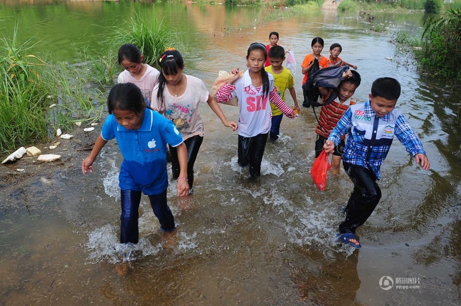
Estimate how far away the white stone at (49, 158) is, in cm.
430.1
